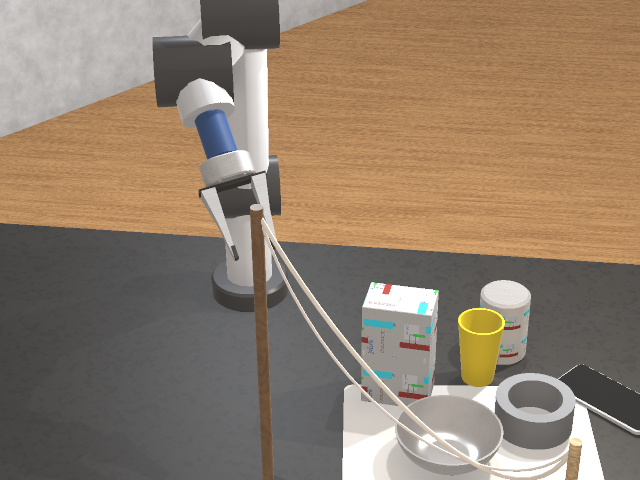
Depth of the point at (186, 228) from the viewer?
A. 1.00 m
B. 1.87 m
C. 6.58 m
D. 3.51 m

D.

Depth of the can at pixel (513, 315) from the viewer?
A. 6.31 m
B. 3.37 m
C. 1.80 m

C.

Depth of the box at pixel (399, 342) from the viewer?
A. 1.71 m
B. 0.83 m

A.

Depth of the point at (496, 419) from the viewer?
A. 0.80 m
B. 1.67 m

B.

